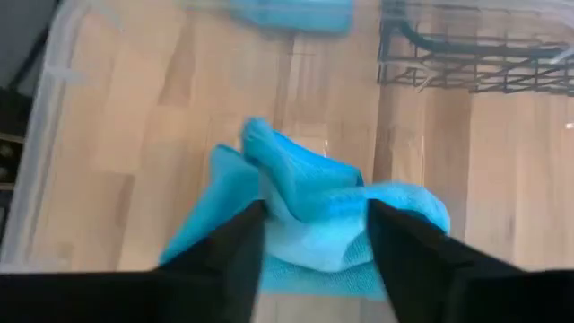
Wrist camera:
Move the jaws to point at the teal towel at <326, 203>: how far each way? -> 0.2 cm right, then 0.2 cm up
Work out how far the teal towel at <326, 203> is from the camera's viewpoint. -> 11.1 cm
